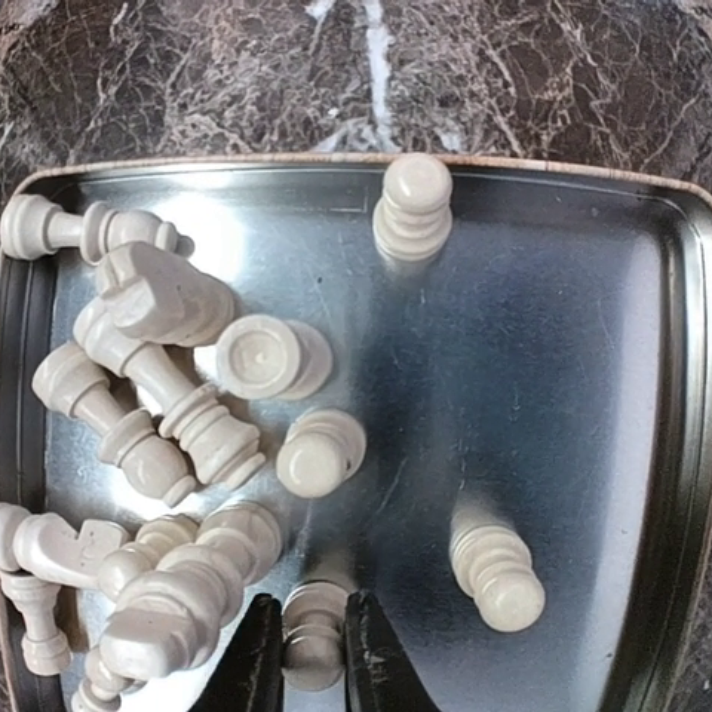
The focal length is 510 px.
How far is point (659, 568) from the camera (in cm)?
9.3
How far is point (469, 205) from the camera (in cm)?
10.4
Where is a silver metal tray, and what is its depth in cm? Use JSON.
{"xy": [540, 371], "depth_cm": 10.0}
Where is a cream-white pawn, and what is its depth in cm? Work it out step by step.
Position in the image: (270, 356)
Opposite edges: (273, 396), (276, 319)
Span in the image = sqrt((276 - 273)**2 + (396 - 319)**2) = 77 px
Real span ~ 1.2 cm
Depth = focal length * real span / span in the image = 510 * 1.2 / 77 = 7.9 cm
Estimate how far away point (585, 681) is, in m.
0.094
